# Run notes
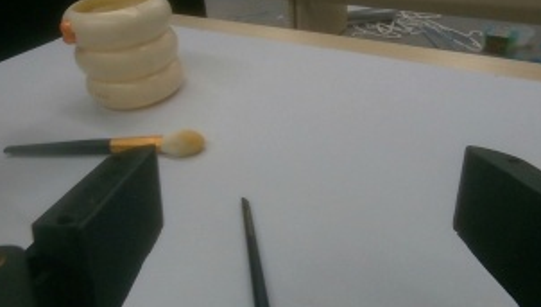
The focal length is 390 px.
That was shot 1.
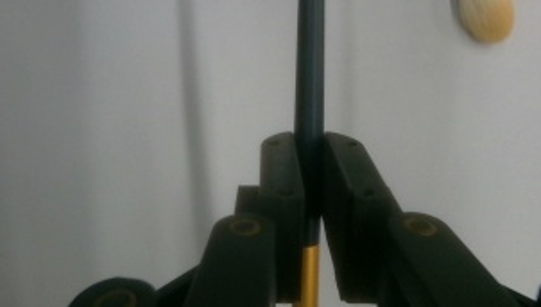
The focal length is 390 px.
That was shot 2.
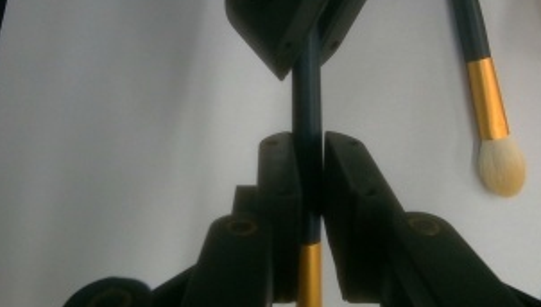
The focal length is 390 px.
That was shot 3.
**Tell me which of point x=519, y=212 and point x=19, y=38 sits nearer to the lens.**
point x=19, y=38

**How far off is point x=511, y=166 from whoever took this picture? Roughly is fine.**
approximately 8 inches

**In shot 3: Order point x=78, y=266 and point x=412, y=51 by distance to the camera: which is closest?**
point x=78, y=266

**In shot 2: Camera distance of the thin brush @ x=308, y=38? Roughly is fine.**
approximately 4 inches

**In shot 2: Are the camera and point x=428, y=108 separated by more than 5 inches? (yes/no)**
yes

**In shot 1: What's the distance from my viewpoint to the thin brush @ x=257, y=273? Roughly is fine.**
approximately 9 inches

